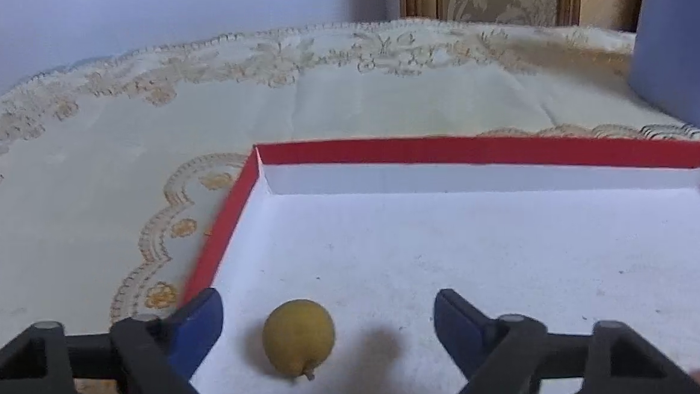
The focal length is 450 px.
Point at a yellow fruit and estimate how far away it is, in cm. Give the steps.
Position in the image: (299, 329)
Opposite edges: (268, 317), (327, 356)
Span in the image = √((327 - 268)² + (356 - 317)²) = 71 px
Real span ≈ 2.6 cm
Distance = focal length × real span / span in the image = 450 × 2.6 / 71 = 16.5 cm
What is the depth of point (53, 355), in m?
0.075
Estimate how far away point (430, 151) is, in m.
0.243
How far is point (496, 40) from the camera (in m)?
0.476
